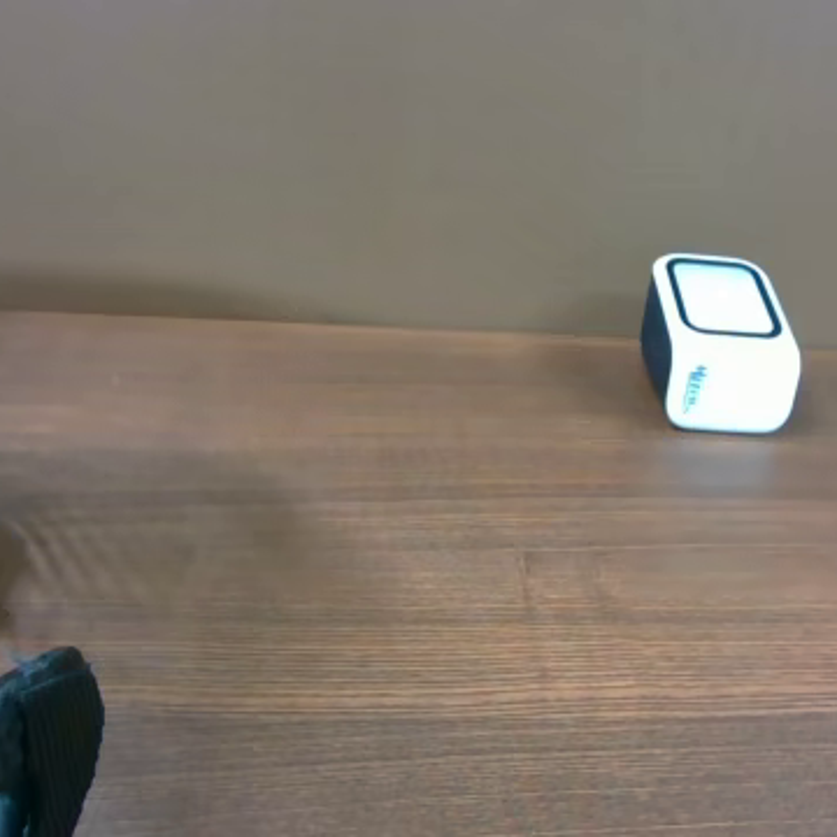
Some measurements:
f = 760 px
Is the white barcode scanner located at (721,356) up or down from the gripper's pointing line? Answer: Down
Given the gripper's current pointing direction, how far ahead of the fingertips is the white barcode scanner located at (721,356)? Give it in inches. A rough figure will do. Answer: 15 inches
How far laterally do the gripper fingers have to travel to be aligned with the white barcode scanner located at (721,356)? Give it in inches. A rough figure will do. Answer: Right: 6 inches
